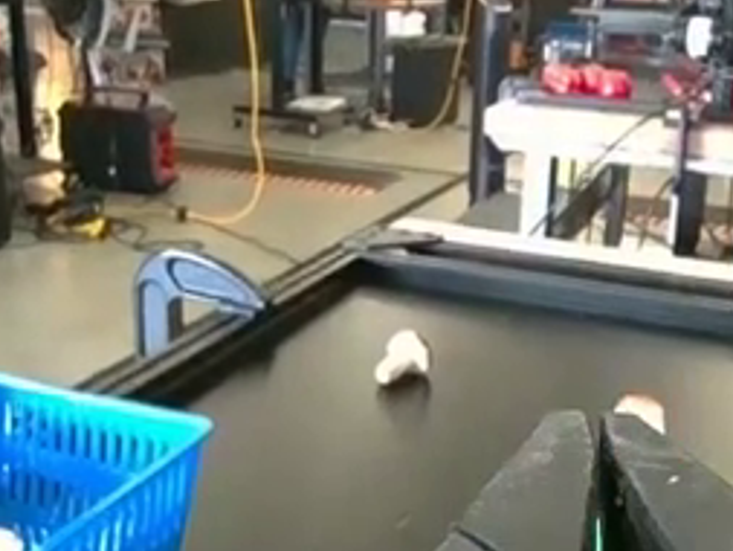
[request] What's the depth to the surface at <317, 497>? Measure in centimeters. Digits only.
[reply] 41.6
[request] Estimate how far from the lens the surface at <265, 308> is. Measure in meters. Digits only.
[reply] 0.593
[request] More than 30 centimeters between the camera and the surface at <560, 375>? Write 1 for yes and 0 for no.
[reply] 1
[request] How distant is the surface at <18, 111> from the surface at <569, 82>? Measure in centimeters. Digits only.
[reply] 301.8
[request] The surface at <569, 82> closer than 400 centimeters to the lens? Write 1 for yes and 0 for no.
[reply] 1
